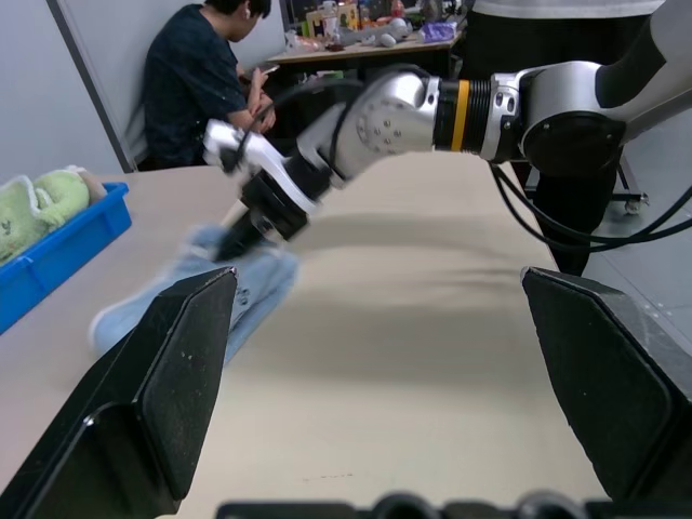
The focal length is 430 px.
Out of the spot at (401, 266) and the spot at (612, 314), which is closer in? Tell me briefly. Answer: That's the spot at (612, 314).
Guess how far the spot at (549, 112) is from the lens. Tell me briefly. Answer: Approximately 29.1 centimetres.
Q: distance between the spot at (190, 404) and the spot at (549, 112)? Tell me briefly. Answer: Looks like 30.3 centimetres.
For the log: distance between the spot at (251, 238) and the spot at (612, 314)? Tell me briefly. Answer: Around 34.3 centimetres.
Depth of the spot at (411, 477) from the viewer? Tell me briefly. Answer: 24.3 centimetres or so.
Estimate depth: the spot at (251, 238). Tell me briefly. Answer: I'd say 38.6 centimetres.
